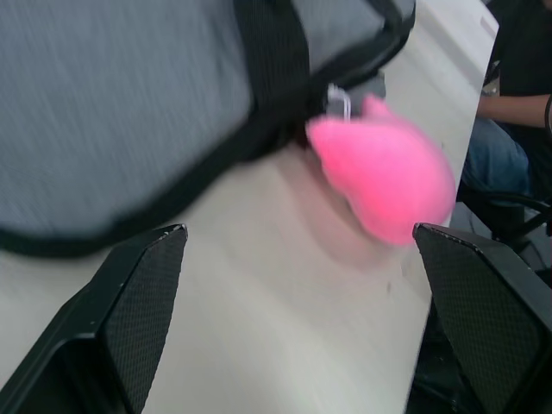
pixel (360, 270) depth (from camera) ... 19 centimetres.
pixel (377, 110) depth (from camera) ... 22 centimetres.
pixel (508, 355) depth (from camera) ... 6 centimetres.
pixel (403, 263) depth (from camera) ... 20 centimetres.
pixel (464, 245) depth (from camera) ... 8 centimetres.
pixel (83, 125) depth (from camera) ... 14 centimetres.
